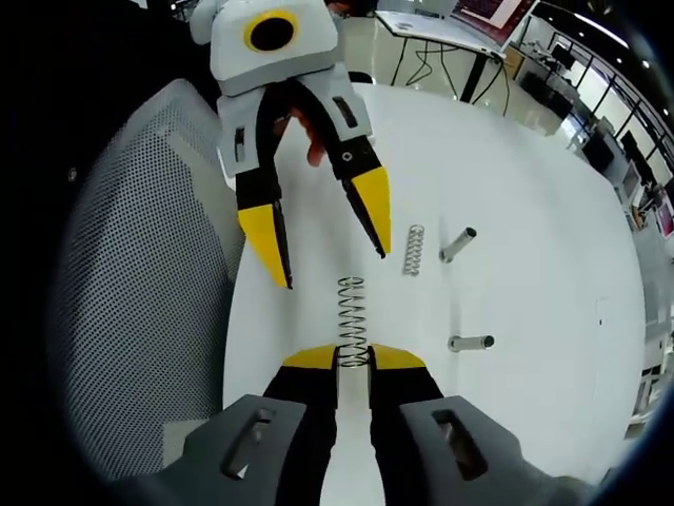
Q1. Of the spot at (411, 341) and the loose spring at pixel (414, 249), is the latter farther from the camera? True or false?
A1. True

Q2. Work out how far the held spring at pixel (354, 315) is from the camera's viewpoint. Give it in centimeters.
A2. 19.9 cm

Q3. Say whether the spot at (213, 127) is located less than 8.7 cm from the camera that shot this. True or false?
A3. False

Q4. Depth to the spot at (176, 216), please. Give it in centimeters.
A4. 16.6 cm

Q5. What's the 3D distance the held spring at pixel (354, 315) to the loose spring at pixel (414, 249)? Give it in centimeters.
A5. 9.3 cm

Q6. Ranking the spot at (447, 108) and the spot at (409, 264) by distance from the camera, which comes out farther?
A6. The spot at (447, 108)

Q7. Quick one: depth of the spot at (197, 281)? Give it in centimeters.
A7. 19.1 cm

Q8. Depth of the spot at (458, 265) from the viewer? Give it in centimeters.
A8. 22.1 cm

